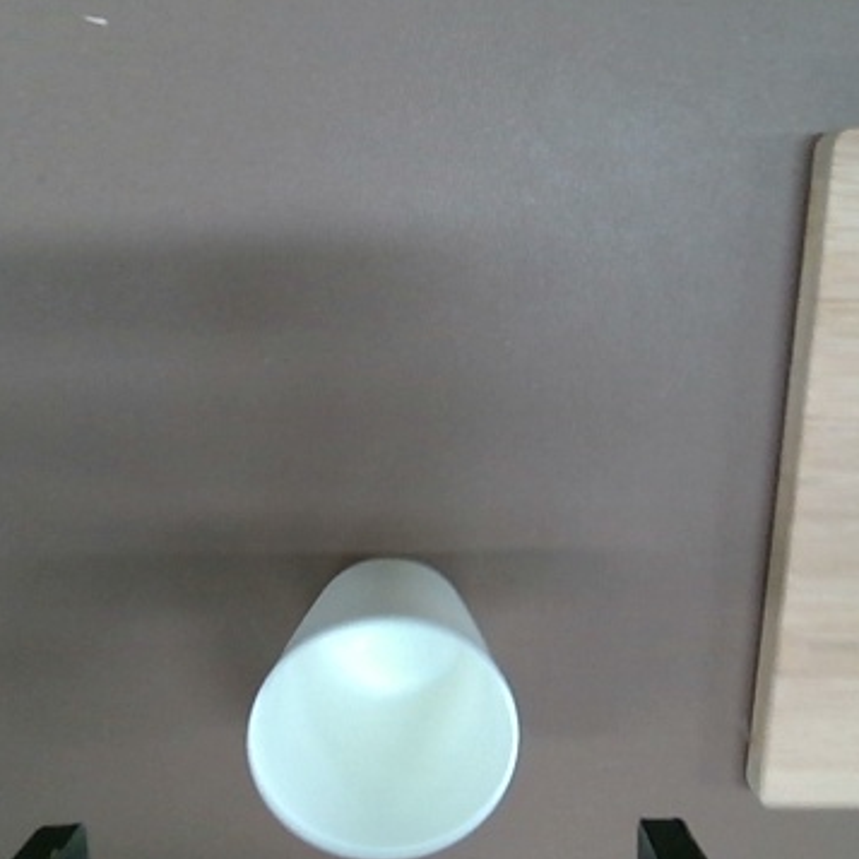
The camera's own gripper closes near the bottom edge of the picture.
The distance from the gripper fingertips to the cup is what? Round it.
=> Roughly 13 cm.
